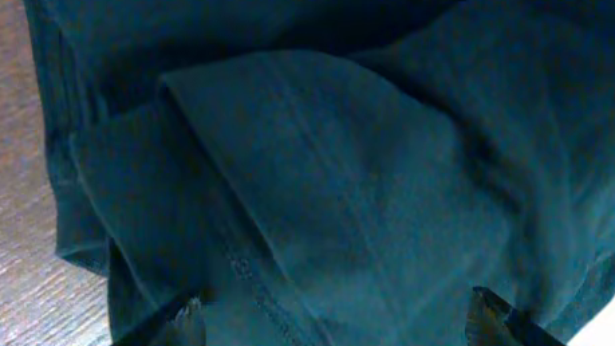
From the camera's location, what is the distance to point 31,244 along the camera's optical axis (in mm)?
137

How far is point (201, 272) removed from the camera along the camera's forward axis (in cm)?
10.7

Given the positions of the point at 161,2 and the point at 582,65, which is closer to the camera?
the point at 161,2

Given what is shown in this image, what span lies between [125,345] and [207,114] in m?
0.054

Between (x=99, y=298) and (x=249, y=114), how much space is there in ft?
0.274

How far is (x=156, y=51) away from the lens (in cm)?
12.7

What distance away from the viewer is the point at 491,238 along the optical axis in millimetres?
130

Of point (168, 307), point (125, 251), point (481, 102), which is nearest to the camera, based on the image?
point (168, 307)

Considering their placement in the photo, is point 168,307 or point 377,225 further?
point 377,225

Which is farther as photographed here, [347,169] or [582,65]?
[582,65]

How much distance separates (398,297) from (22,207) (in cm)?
11.2

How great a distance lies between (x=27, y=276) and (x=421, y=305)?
0.388ft

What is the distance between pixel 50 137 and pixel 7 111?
0.045 ft

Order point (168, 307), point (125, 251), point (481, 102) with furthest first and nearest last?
point (481, 102)
point (125, 251)
point (168, 307)

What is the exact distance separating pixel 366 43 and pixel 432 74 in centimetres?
2.7

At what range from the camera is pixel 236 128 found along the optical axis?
10.7cm

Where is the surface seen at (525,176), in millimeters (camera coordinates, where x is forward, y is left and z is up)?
(134, -70, -1)

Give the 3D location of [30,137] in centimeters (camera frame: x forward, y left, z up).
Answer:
(13.0, 8.0, 1.0)

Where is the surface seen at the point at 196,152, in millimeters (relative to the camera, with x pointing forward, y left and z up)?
(107, 27, 5)

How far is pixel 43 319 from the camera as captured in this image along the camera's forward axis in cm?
14.2

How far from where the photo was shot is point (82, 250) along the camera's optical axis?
13.2 cm

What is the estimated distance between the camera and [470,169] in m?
0.129

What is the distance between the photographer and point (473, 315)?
0.089 m
